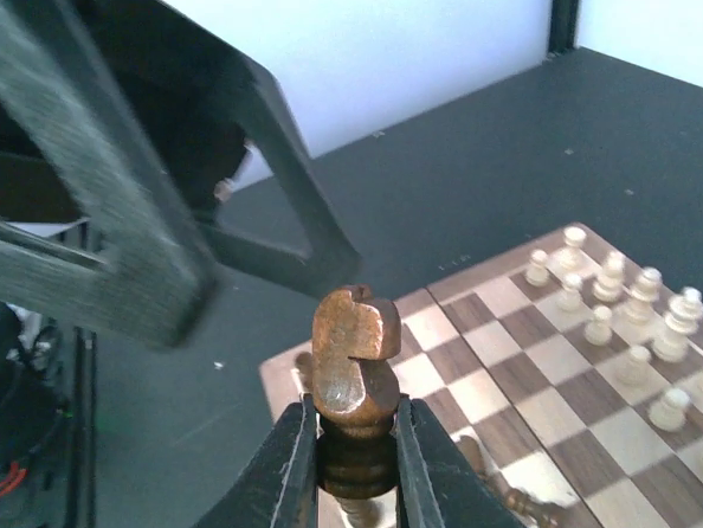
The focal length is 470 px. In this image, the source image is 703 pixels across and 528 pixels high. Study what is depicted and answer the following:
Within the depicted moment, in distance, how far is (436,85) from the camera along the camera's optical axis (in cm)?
68.8

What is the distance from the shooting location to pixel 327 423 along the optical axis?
88mm

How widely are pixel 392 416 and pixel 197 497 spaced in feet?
0.930

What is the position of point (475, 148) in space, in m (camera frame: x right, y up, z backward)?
(0.142, 0.132, -0.534)

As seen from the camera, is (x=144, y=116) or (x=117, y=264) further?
(x=144, y=116)

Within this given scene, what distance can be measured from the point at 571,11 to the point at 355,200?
46.2cm

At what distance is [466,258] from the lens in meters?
0.415

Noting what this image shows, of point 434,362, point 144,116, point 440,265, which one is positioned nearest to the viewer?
point 144,116

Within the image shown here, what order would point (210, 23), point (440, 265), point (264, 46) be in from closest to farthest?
point (440, 265)
point (210, 23)
point (264, 46)

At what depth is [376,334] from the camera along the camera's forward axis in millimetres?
85

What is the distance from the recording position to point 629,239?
39.2cm

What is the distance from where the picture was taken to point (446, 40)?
0.653 meters

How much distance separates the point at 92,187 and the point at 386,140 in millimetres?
547

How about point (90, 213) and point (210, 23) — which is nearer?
point (90, 213)

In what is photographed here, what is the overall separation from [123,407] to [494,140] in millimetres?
469

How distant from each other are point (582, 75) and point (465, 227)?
1.070ft

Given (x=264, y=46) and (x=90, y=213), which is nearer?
(x=90, y=213)

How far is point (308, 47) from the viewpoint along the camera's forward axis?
585 millimetres

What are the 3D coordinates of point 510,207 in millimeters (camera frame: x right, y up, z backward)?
(154, 54, -450)

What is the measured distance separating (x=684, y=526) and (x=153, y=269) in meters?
0.281

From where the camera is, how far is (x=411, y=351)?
331mm

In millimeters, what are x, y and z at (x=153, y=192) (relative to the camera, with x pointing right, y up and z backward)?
(-29, 10, -66)

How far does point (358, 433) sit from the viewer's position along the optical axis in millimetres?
87
